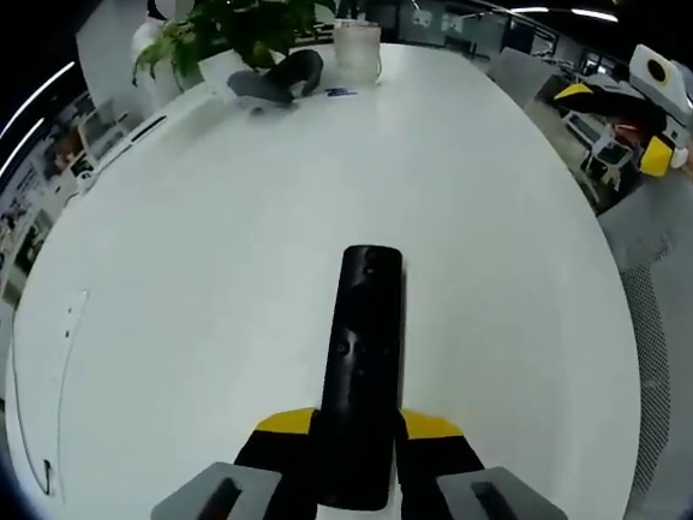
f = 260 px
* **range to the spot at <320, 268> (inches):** 7
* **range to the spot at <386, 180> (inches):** 9
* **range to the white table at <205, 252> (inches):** 7
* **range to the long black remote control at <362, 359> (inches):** 4
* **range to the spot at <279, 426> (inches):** 3
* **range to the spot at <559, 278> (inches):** 6
